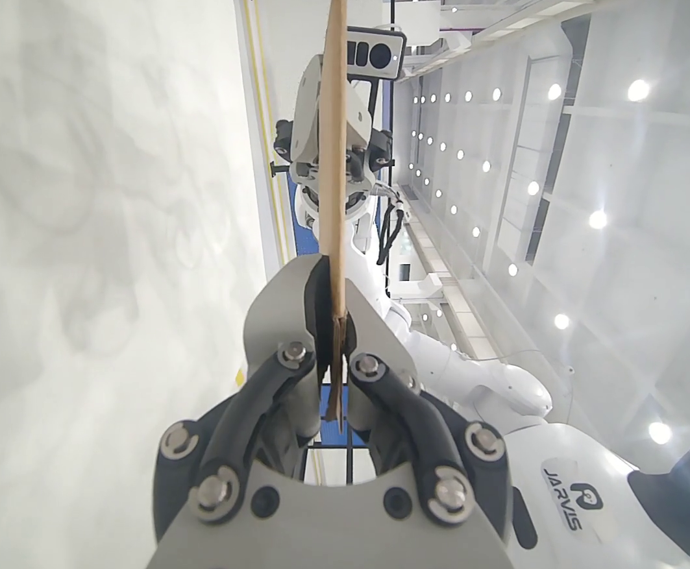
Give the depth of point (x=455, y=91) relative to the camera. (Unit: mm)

6657 mm.

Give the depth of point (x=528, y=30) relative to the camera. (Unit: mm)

4676 mm.

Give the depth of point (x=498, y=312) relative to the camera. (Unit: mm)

5808 mm.

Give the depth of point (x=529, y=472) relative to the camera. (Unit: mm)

386 mm.

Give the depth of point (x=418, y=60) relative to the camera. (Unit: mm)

6265 mm.

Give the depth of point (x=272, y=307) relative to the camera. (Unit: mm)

106 mm.

